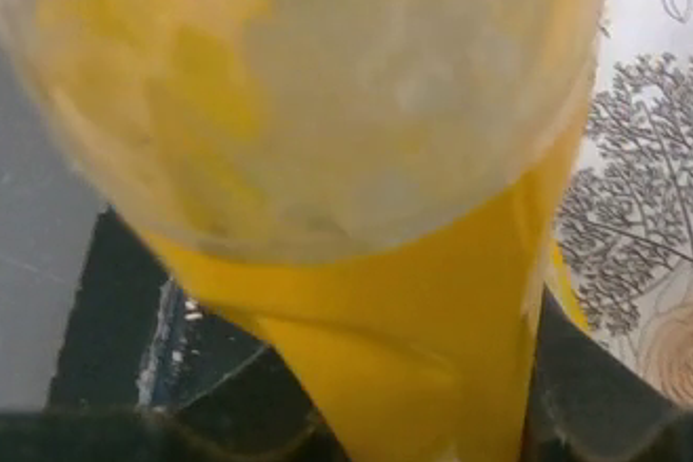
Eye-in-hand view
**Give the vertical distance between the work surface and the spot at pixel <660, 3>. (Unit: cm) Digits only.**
0.0

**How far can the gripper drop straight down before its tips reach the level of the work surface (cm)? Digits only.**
8.8

